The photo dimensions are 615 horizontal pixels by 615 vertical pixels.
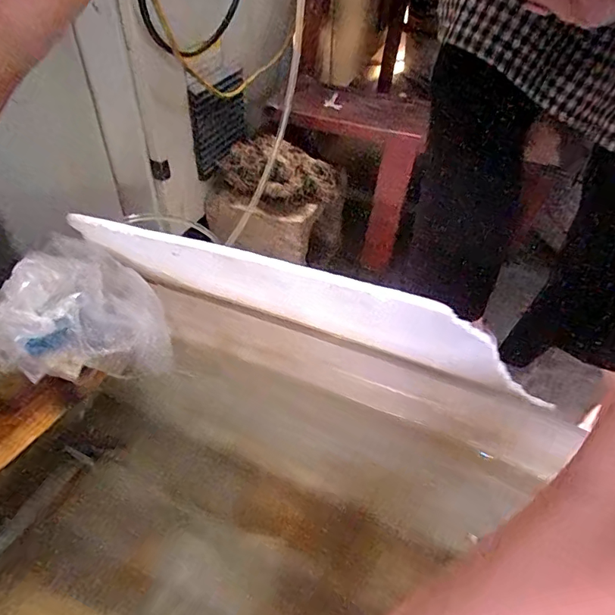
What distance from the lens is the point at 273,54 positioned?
0.834m

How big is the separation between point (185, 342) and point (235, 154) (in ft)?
1.334

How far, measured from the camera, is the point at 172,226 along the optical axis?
2.559 ft

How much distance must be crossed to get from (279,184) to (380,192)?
0.607 ft

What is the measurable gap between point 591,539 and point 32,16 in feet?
1.252

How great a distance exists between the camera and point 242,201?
2.564 feet

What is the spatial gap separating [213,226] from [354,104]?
34.8 centimetres

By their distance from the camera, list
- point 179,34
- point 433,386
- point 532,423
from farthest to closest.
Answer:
point 179,34 → point 433,386 → point 532,423

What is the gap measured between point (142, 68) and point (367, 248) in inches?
17.50

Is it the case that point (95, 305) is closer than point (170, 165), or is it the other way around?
point (95, 305)

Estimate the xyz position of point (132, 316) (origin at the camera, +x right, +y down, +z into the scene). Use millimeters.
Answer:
(-190, 9, 521)

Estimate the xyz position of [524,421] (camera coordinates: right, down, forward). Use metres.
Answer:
(0.207, 0.109, 0.459)

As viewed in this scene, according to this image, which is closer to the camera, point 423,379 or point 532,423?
point 532,423

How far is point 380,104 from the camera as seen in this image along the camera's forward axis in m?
0.894

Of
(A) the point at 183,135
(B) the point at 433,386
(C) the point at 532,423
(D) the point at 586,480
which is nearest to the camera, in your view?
(D) the point at 586,480

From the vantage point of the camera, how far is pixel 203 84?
708 millimetres

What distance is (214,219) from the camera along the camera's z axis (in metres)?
0.818

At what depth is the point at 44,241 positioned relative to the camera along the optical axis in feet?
2.252

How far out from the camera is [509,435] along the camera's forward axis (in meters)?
0.464

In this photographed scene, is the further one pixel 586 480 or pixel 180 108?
pixel 180 108

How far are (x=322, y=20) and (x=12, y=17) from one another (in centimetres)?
76.3

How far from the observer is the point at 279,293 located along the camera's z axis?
487 millimetres

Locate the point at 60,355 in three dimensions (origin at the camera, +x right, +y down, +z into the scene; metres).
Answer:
(-0.256, 0.050, 0.497)
